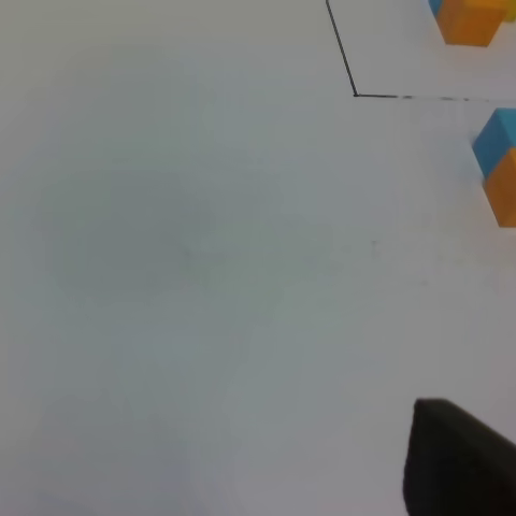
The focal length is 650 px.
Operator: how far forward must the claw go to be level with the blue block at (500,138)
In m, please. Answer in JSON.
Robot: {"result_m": 0.369}
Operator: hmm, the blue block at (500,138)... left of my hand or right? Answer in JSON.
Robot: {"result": "right"}
